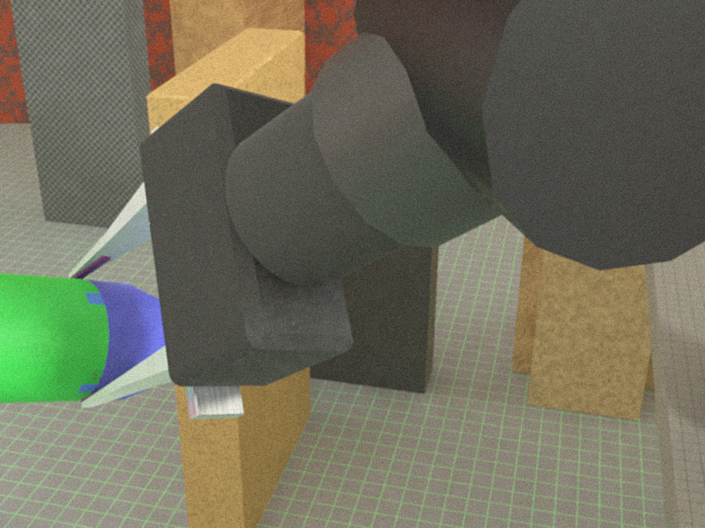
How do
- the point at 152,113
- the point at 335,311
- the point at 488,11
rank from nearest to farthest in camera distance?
the point at 488,11, the point at 335,311, the point at 152,113

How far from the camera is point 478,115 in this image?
21.9 cm

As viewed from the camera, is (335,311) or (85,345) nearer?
(335,311)

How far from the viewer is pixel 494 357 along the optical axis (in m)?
2.17

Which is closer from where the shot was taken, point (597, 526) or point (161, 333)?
point (161, 333)

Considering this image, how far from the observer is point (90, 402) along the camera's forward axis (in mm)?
445

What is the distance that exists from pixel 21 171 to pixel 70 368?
2965 millimetres

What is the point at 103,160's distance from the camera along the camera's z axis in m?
2.69

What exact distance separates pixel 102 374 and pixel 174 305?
0.10 metres

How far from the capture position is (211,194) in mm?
349

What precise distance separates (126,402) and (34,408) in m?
0.19

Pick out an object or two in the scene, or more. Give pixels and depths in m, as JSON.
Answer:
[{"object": "bottle", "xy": [71, 336], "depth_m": 0.431}]

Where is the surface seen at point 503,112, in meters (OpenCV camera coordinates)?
(0.035, -0.035, 0.218)

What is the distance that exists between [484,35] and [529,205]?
4.3cm

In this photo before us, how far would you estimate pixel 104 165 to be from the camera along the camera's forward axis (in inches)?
106.20

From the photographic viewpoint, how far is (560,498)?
68.45 inches

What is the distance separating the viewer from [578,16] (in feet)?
0.70

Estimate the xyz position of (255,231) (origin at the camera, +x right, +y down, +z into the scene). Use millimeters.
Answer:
(-34, -11, 325)
